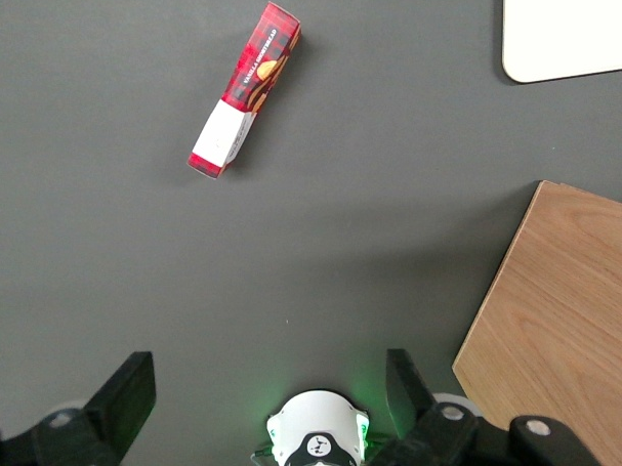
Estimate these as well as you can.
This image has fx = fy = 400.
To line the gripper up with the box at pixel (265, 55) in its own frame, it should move 2.2 cm left and 19.5 cm up.
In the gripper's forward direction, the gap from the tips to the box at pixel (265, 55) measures 32.6 cm.
